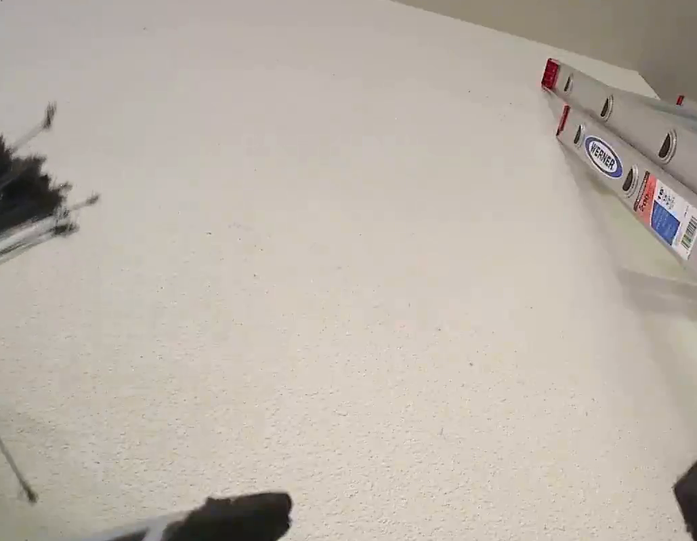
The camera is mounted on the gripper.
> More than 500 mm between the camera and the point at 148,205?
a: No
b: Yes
b: Yes
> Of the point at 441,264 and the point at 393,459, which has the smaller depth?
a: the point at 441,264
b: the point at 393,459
b: the point at 393,459
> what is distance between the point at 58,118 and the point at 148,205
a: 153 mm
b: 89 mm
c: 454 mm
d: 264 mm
d: 264 mm
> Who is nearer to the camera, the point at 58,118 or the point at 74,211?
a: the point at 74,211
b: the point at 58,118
a: the point at 74,211
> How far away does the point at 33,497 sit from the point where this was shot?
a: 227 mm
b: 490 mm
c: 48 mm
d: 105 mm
b: 490 mm
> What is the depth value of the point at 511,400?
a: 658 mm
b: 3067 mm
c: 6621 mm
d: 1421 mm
a: 658 mm
